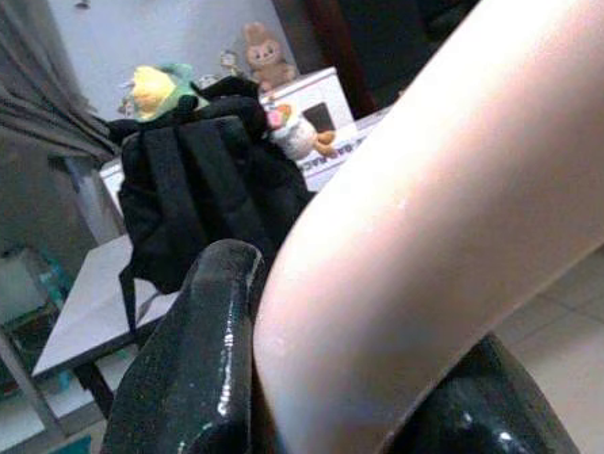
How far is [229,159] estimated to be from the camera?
0.701 m

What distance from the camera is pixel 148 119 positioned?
70.4cm

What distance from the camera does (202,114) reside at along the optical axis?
704 mm

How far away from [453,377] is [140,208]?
2.478 ft

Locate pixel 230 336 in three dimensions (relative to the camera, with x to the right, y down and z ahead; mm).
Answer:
(-8, 12, 62)

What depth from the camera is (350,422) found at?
0.062m

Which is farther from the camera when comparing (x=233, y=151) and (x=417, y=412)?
(x=233, y=151)

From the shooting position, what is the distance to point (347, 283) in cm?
5.9

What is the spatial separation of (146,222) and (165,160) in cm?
13.3

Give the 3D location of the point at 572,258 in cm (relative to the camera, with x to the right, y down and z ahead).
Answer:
(3.2, 0.4, 6.8)

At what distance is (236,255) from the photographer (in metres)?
0.079

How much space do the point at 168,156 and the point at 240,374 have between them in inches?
25.69

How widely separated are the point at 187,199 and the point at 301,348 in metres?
0.640

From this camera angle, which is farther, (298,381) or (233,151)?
(233,151)

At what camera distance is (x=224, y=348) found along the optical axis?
0.197 ft

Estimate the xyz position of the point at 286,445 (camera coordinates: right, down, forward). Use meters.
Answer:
(-0.002, 0.025, 0.064)

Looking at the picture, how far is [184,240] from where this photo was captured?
0.705 meters

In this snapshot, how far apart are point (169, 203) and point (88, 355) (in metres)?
0.282

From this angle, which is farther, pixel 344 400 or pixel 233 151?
pixel 233 151

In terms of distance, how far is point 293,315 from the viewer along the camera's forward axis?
2.45 inches

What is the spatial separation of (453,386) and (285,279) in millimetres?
22
